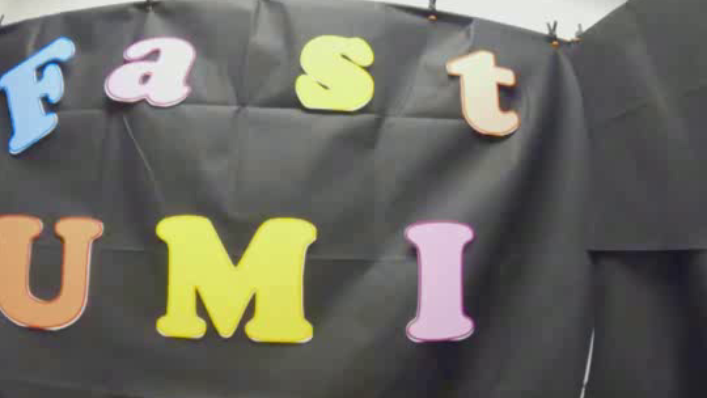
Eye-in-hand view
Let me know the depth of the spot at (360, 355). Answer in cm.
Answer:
Approximately 86.7 cm.
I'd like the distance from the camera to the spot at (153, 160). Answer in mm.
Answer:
The camera is 911 mm from the spot at (153, 160).
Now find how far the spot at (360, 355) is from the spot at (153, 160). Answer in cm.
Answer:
It comes to 70.2 cm.
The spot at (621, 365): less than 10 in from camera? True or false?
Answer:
false
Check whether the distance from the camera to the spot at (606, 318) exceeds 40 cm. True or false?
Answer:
true
